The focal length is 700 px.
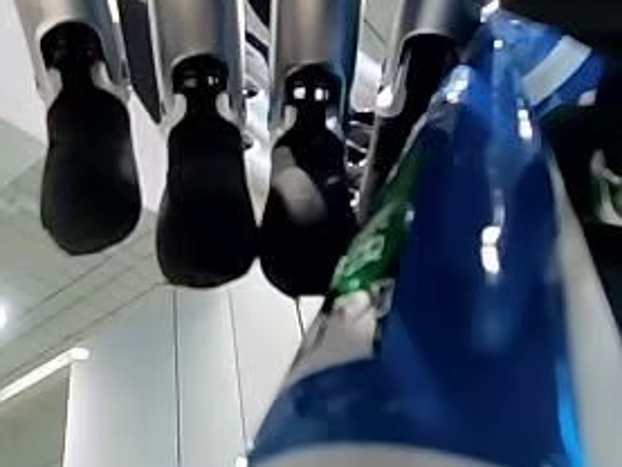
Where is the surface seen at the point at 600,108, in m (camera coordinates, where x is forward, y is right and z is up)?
(0.157, 0.063, 0.028)

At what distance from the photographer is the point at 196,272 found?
0.134m

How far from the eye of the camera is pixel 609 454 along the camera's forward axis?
6.5cm

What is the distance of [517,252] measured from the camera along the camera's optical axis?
7.9 cm

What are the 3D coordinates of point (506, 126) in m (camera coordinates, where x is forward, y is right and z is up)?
(0.098, 0.027, 0.015)

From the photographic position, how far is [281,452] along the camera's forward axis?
65mm

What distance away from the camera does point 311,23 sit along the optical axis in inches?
5.00

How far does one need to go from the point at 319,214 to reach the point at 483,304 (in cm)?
6.4

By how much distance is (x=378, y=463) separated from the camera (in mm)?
61

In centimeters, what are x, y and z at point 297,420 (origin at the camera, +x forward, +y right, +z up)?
(6.7, -0.1, -1.7)

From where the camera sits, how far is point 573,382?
2.71 inches

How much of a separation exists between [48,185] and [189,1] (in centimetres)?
4.3

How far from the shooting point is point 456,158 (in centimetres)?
8.9

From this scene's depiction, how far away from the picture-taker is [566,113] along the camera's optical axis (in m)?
0.176
